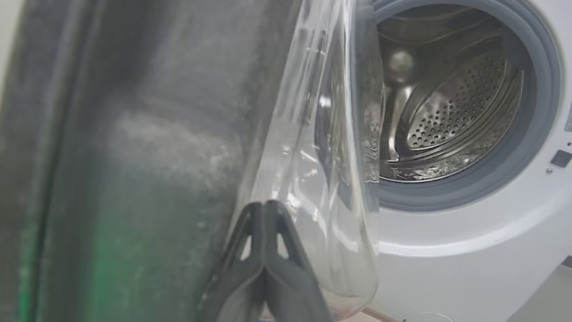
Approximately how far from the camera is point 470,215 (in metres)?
0.572

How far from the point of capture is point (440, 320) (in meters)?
0.652

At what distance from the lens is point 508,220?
56.1 centimetres

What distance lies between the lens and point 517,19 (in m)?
0.451

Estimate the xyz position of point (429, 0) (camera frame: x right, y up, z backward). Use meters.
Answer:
(0.182, 0.206, -0.468)

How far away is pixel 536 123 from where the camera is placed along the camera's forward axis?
0.497 meters

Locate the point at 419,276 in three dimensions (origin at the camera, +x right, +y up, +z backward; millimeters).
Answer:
(235, -206, -620)

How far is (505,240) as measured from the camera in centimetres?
55.7

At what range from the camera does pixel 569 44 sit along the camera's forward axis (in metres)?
0.451

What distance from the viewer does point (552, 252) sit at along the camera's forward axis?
550 mm

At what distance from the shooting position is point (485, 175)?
547mm

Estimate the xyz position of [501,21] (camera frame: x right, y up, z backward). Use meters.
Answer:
(0.271, 0.176, -0.457)
